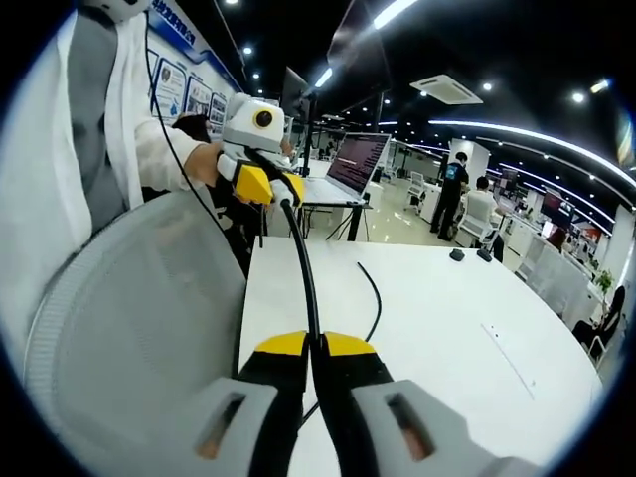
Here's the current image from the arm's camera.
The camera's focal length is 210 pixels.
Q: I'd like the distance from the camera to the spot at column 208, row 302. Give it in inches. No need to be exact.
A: 12 in.
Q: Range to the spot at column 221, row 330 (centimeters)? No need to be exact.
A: 31 cm.
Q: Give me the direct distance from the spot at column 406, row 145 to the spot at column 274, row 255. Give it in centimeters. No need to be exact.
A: 569 cm.
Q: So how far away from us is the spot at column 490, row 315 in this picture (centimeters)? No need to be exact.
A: 43 cm.
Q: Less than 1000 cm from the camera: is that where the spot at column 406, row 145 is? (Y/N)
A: Y.
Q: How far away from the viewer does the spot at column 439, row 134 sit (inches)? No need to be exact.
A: 187 in.
